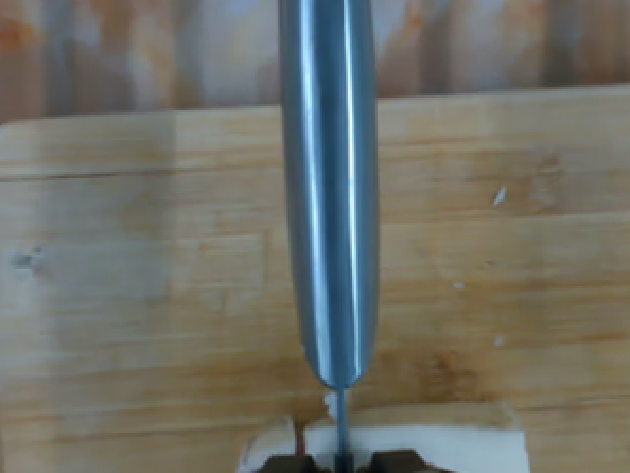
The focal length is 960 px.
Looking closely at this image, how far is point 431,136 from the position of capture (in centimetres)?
29.3

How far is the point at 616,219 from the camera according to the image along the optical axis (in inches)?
11.59

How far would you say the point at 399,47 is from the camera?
0.307m

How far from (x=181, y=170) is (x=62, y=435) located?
9.0 centimetres

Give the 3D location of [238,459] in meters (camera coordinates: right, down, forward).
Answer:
(-0.024, 0.069, 0.301)

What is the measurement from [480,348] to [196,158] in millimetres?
106

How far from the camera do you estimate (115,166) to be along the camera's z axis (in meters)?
0.294

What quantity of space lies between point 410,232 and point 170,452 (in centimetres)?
10.1

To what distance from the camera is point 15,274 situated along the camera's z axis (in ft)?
0.973

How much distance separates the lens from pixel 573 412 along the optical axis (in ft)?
0.982

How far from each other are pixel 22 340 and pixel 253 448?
78mm

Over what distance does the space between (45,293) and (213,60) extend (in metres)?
0.090

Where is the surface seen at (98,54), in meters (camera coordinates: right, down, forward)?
(-0.069, -0.058, 0.307)

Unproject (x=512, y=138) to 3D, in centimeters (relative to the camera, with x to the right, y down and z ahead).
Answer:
(6.1, -3.0, 29.3)

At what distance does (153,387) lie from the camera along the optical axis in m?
0.299

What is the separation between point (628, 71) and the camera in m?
0.307

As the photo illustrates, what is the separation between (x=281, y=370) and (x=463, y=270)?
6.5 centimetres

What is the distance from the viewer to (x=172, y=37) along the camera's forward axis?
307mm
